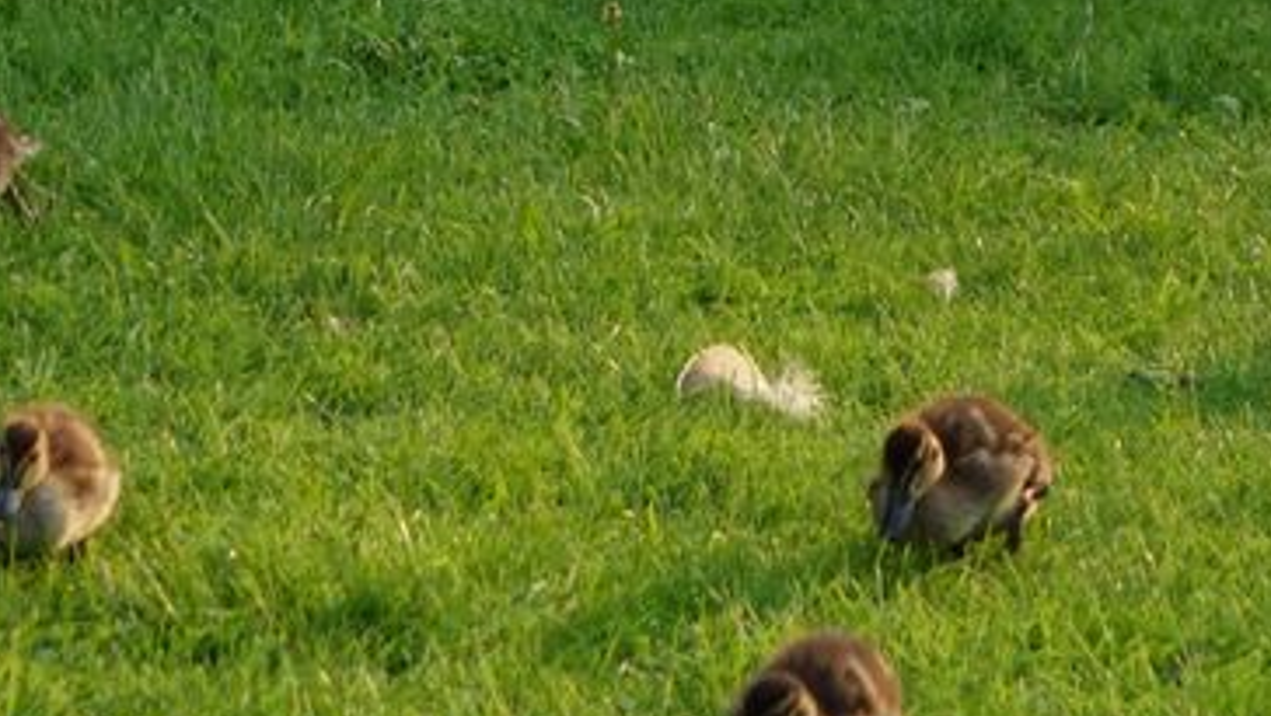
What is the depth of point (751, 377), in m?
7.723
